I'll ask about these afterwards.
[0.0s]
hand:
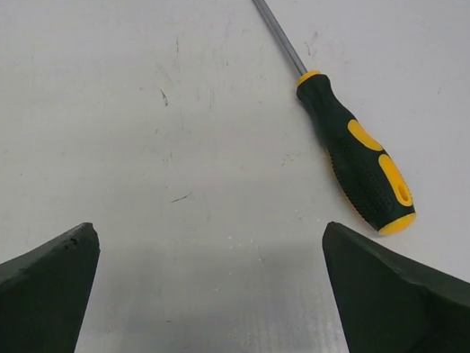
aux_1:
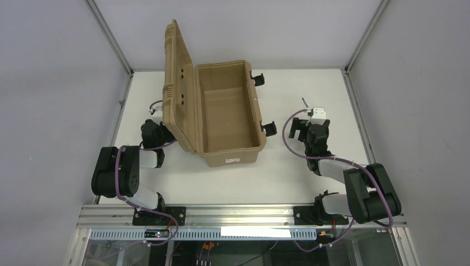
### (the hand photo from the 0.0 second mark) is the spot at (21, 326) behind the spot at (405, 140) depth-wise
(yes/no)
No

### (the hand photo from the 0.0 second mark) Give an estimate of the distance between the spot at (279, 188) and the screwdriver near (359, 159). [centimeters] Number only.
4.6

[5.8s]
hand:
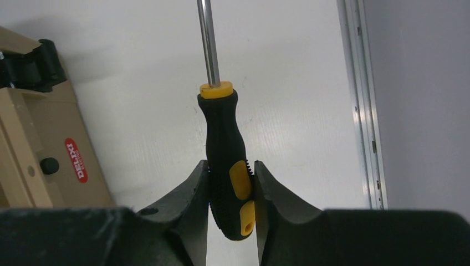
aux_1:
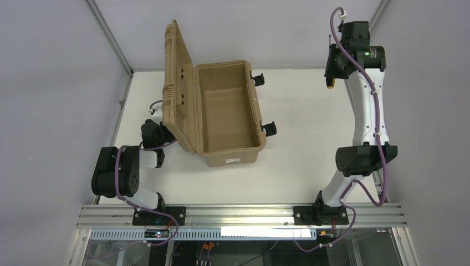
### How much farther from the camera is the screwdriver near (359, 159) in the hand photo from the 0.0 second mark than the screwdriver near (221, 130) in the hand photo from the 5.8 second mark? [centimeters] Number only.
7.5

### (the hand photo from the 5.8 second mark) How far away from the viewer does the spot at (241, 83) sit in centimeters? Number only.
44.5

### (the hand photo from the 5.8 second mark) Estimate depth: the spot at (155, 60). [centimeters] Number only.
44.0

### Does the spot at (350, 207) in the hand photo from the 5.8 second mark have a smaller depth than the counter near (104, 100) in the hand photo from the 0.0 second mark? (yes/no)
No

